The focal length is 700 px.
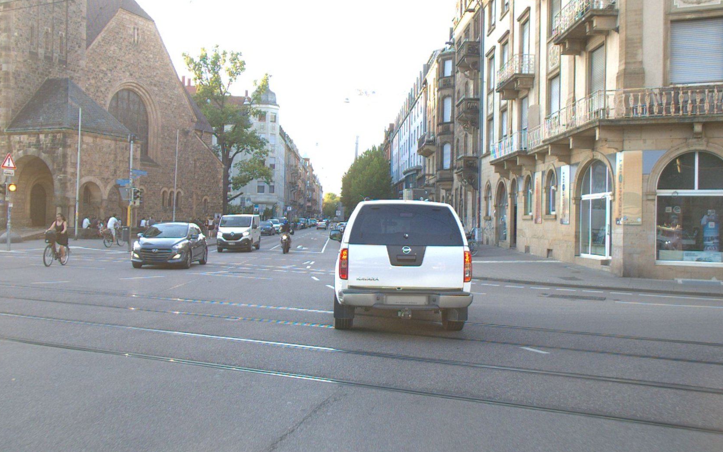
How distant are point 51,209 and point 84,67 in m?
10.7

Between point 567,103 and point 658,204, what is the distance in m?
7.18

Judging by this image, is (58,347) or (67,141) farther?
(67,141)

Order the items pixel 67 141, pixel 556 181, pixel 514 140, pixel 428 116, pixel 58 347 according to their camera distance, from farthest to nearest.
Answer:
pixel 428 116 → pixel 67 141 → pixel 514 140 → pixel 556 181 → pixel 58 347

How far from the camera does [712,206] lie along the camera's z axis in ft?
70.0

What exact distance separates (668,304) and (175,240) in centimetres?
1502

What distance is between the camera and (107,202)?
4865cm

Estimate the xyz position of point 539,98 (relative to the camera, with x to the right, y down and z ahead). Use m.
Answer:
(8.15, -5.56, 31.97)

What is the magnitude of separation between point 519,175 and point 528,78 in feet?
15.3

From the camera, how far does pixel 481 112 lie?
147 feet

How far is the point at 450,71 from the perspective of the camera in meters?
56.8

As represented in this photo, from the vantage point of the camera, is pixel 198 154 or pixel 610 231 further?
pixel 198 154

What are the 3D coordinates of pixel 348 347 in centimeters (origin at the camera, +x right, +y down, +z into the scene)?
(-16, 142, 869)

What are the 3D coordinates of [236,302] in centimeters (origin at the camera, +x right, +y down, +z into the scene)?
(-236, 138, 1329)

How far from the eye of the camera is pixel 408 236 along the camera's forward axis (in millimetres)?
8830

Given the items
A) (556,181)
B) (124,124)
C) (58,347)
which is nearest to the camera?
(58,347)

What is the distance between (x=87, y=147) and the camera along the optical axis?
4680 cm

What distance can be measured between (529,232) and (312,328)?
972 inches

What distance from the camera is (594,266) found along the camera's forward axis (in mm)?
24698

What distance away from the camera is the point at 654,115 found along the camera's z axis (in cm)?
2131

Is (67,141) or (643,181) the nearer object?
(643,181)

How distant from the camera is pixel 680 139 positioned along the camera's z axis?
2147 centimetres

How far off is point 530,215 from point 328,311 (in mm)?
22498
